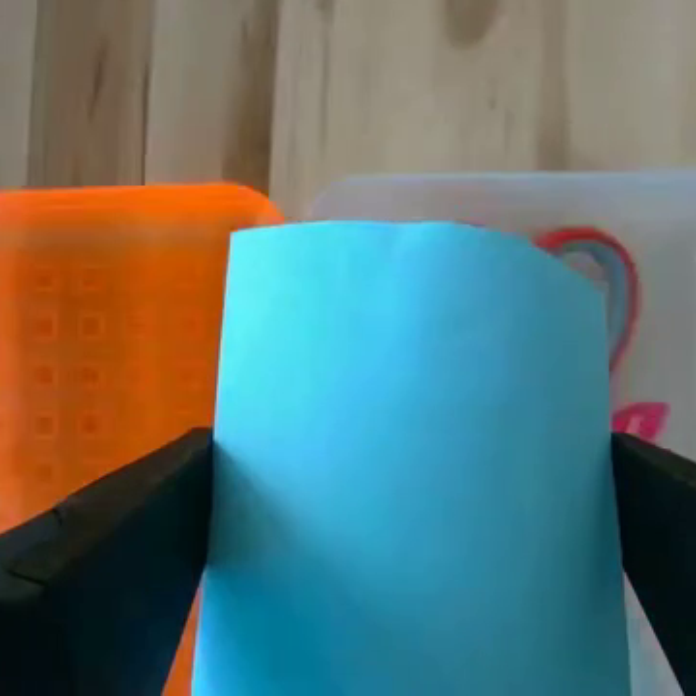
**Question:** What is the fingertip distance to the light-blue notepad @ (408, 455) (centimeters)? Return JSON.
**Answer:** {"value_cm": 2.7}

